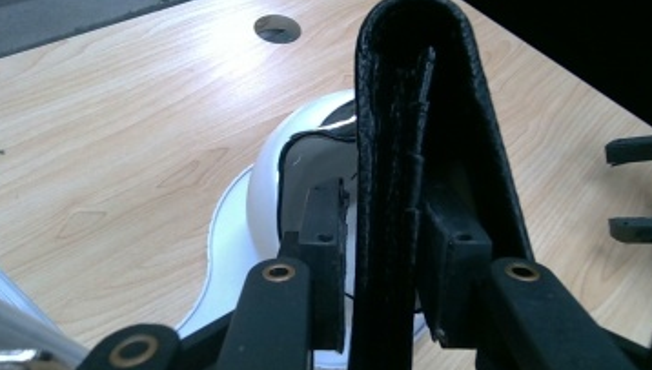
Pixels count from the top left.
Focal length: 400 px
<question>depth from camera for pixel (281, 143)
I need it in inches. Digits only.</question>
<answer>7.7</answer>
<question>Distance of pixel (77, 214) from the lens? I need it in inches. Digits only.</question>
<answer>10.7</answer>
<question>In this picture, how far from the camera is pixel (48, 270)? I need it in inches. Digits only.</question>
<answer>9.7</answer>
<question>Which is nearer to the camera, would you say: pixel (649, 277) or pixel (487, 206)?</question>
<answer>pixel (487, 206)</answer>
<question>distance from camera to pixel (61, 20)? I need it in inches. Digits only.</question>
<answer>47.2</answer>
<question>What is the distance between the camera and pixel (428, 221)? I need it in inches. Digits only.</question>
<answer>3.3</answer>
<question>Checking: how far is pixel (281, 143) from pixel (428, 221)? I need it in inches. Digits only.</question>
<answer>4.8</answer>
